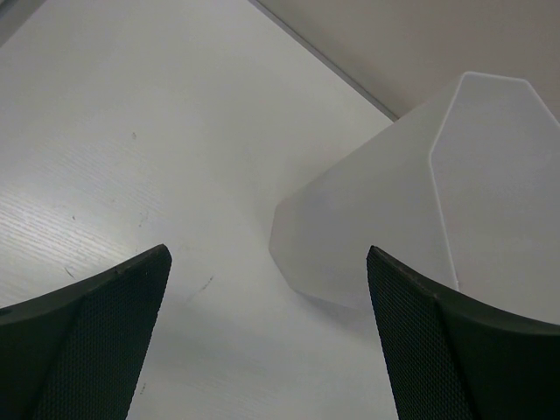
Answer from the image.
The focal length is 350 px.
1. Can you tell how far the spot at (290, 94) is from the camera? Round it.
52 cm
2. Which is further off, the spot at (59, 33) or the spot at (283, 113)?
the spot at (283, 113)
3. Report the depth value at the spot at (407, 344). Round it.
10 cm
4. How far away does the spot at (304, 15) sit from the point where this was shot? Round it.
53 cm
5. Find the depth of the spot at (477, 160). Round it.
36 cm
6. What is the distance between the spot at (290, 94) and the spot at (477, 160), measured point to point? Round it.
28 cm
